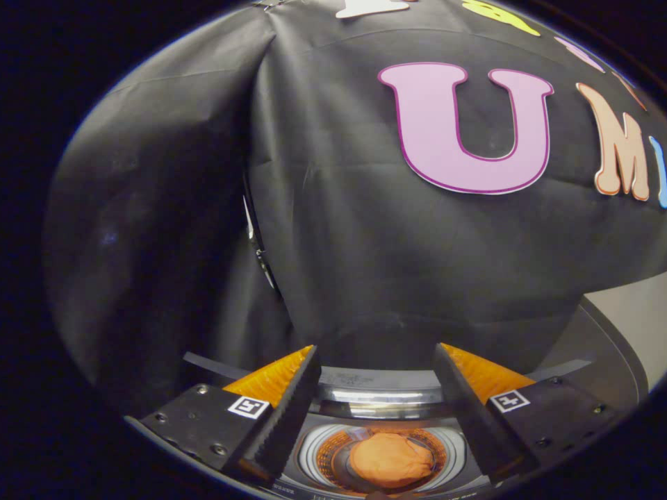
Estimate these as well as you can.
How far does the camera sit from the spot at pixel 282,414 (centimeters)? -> Roughly 6.8 centimeters from the viewpoint.
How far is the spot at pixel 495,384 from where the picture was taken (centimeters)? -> Its depth is about 6.7 centimeters.
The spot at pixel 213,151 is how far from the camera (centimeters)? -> The depth is 25.3 centimeters.
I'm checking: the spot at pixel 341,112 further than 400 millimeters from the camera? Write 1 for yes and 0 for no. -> 0
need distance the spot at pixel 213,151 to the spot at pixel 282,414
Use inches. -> Around 12.9 inches, point to point.
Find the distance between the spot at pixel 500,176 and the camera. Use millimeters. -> Approximately 220 millimeters.
